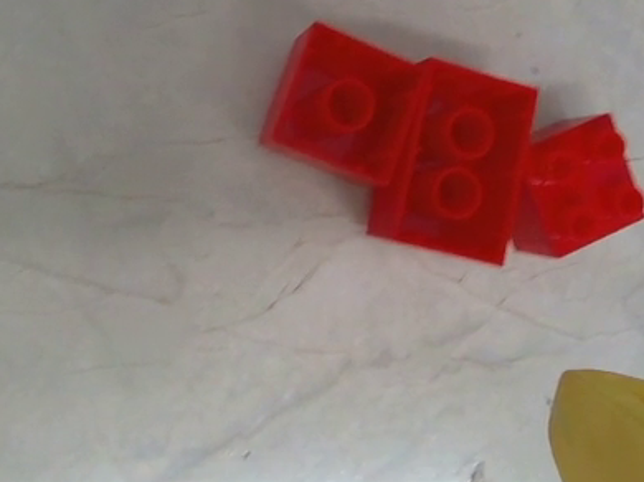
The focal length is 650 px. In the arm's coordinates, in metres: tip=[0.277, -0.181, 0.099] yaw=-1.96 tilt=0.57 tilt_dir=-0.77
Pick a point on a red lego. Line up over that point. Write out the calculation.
Red lego: pixel (580, 197)
Where the gripper would land: (195, 317)
Gap right in the picture: about 0.101 m
Gap up in the picture: about 0.031 m
Picture right, in the arm's axes = (cos(yaw), sin(yaw)) = (cos(-1.96), sin(-1.96)) = (-0.379, -0.925)
Picture up, in the arm's axes = (-sin(yaw), cos(yaw)) = (0.925, -0.379)
Move = gap right * picture right + gap up * picture up = 0.101 * (-0.379, -0.925) + 0.031 * (0.925, -0.379) = (-0.010, -0.105) m
Goal = tip + move = (0.277, -0.181) + (-0.010, -0.105) = (0.267, -0.286) m
Distance to move = sqrt((-0.010)^2 + (-0.105)^2) = 0.105 m
Lined up before moving (within 0.02 m)? 0.105 >= 0.02, so no
